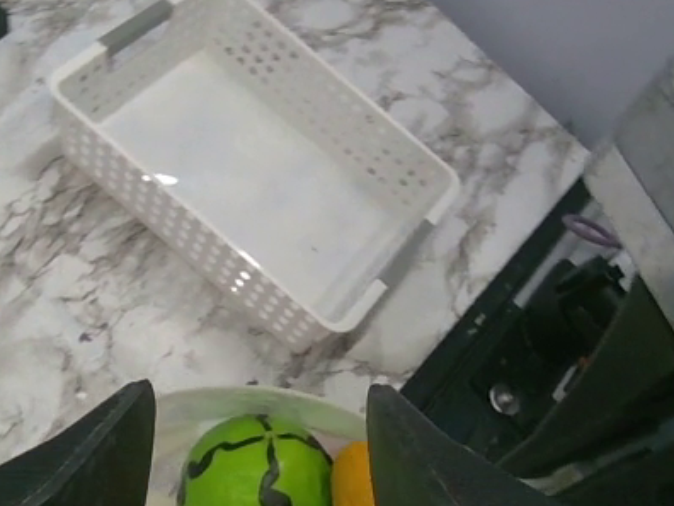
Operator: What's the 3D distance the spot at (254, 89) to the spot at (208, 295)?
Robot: 22.7 centimeters.
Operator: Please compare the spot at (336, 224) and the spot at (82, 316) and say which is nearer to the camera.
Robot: The spot at (82, 316).
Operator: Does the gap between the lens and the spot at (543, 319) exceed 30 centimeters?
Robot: Yes.
